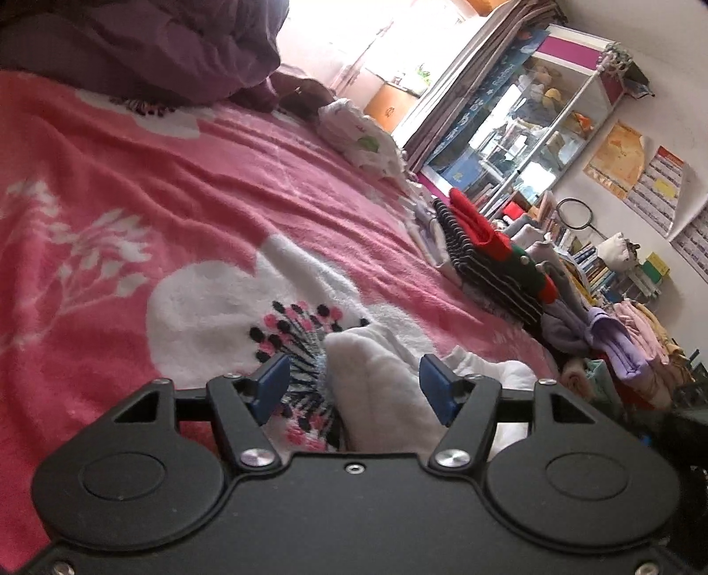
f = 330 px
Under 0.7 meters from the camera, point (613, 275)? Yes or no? no
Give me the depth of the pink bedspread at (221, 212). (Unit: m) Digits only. 0.230
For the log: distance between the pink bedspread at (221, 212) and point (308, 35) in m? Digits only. 3.360
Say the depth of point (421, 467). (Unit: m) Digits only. 0.057
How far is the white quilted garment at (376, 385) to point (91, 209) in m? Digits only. 0.196
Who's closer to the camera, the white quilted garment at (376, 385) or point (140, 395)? point (140, 395)
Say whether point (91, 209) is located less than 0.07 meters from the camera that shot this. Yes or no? no
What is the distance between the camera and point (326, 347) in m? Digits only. 0.181
